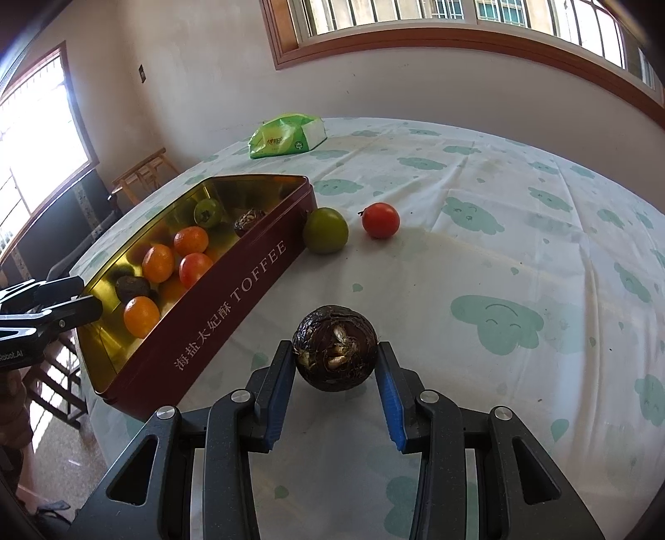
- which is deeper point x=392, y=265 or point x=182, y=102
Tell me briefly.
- It would be point x=182, y=102.
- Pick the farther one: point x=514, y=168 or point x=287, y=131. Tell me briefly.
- Point x=287, y=131 is further.
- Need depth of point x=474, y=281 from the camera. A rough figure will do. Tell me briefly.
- The depth is 165 mm.
